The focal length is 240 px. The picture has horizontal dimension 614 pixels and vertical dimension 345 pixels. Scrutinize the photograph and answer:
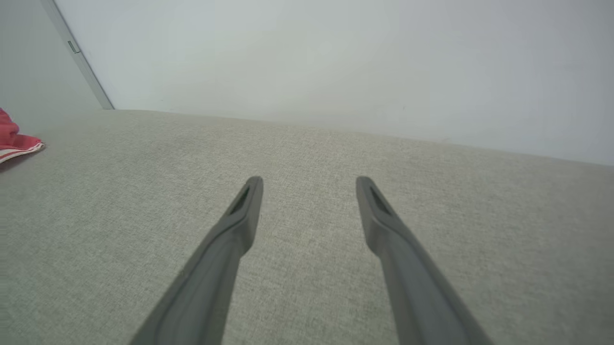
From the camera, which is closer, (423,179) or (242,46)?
(423,179)

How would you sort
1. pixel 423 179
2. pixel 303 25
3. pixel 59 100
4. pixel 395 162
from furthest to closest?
pixel 59 100, pixel 303 25, pixel 395 162, pixel 423 179

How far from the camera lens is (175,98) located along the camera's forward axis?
2.221 ft

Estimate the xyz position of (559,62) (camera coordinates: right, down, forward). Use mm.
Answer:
(386, -163, 330)

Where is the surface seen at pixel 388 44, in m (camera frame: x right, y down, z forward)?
(0.145, -0.218, 0.404)

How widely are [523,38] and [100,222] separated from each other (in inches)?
23.01

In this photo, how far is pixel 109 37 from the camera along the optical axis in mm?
631

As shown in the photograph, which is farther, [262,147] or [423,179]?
[262,147]

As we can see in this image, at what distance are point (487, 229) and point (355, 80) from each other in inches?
14.26

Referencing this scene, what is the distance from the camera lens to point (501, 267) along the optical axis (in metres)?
0.15

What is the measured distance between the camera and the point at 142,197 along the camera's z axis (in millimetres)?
229

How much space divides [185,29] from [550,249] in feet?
2.31

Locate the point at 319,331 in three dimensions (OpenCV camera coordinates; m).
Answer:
(0.008, 0.092, 0.130)

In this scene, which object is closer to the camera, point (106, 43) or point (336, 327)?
point (336, 327)

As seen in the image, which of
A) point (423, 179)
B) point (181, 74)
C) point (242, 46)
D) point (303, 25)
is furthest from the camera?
point (181, 74)

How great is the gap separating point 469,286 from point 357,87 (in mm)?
402

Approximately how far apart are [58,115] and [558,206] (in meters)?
1.12

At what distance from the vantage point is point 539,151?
40.9 cm

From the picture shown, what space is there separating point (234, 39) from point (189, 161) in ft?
1.16

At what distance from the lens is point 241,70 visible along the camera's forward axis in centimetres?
54.0

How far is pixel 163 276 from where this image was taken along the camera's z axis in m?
0.16

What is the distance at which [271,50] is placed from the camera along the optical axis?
486mm

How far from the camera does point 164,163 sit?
0.28 m
